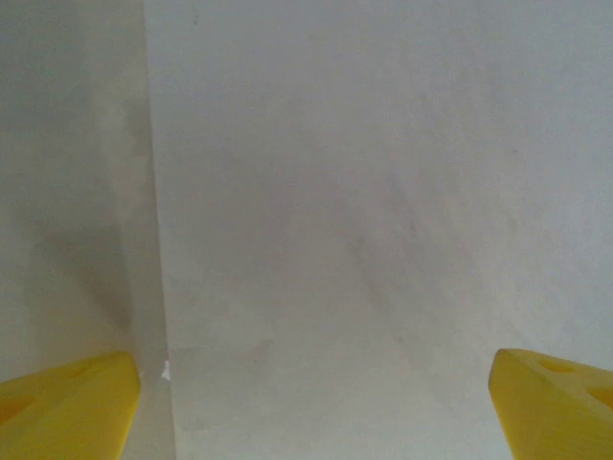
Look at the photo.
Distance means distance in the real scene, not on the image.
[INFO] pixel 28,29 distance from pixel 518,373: 12.7 cm
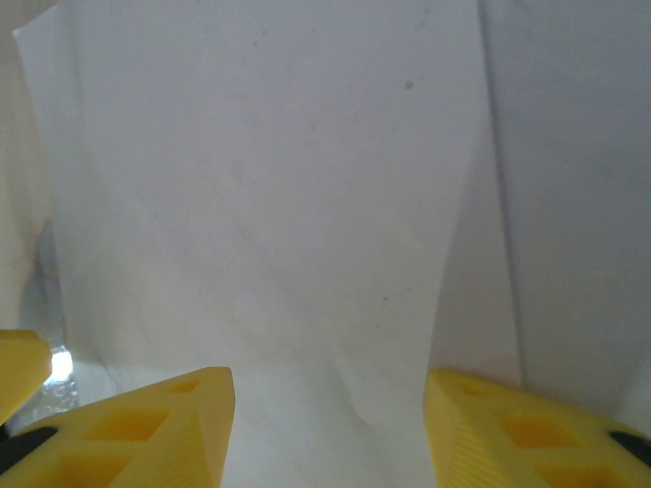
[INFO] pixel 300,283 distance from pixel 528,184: 6.3 cm
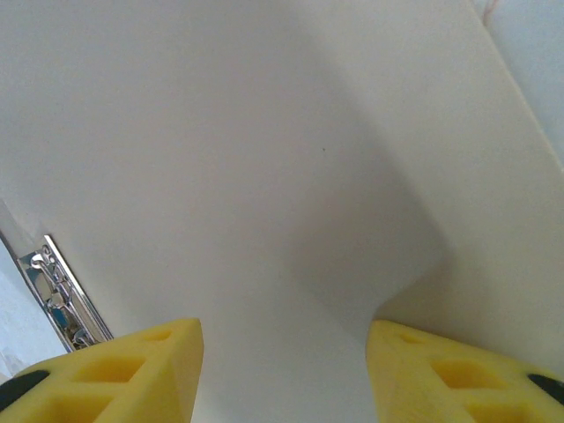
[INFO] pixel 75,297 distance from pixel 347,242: 17.0 cm
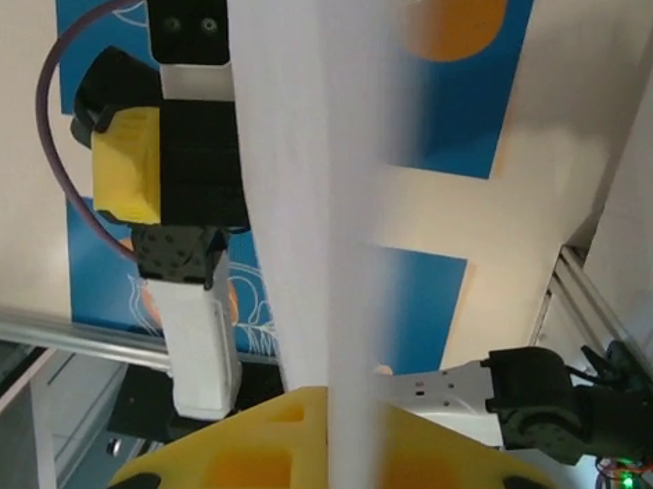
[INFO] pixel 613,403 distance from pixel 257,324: 54.2 cm
